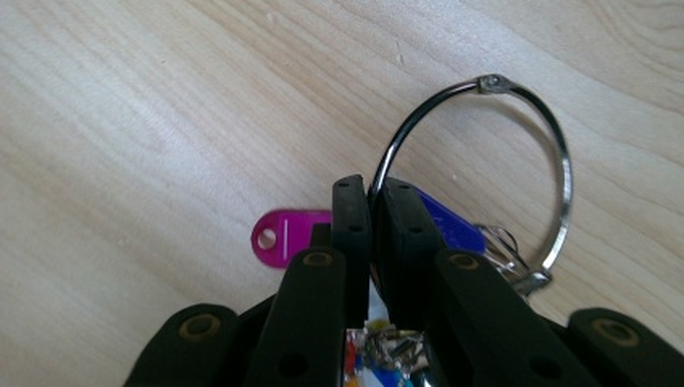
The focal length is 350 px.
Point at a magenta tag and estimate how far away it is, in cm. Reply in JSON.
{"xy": [281, 233], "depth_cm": 13.0}
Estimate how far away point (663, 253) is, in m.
0.141
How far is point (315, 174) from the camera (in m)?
0.132
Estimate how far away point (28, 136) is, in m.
0.128
